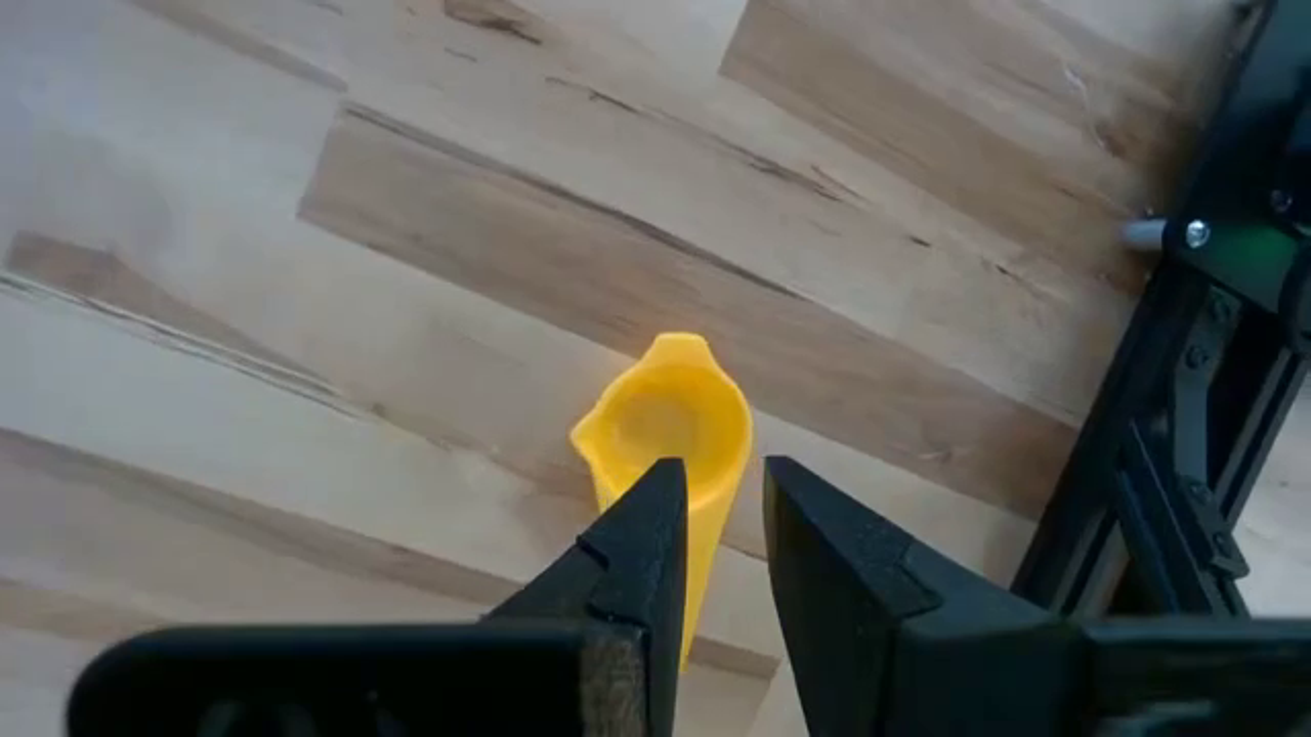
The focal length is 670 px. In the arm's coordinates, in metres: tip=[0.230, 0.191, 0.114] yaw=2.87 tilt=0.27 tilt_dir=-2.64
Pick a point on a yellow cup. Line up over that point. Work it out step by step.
Yellow cup: pixel (670, 412)
Where the gripper would land: (634, 371)
Gap right in the picture ≈ 0.012 m
Gap up in the picture ≈ -0.014 m
Picture right, in the arm's axes = (cos(yaw), sin(yaw)) = (cos(2.87), sin(2.87)) = (-0.963, 0.268)
Picture up, in the arm's axes = (-sin(yaw), cos(yaw)) = (-0.268, -0.963)
Move = gap right × picture right + gap up × picture up = 0.012 × (-0.963, 0.268) + (-0.014) × (-0.268, -0.963) = (-0.008, 0.017) m
Goal = tip + move = (0.230, 0.191) + (-0.008, 0.017) = (0.222, 0.208) m
Distance to move = √((-0.008)² + 0.017²) = 0.019 m
Lined up before moving (within 0.02 m)? 0.019 < 0.02, so yes
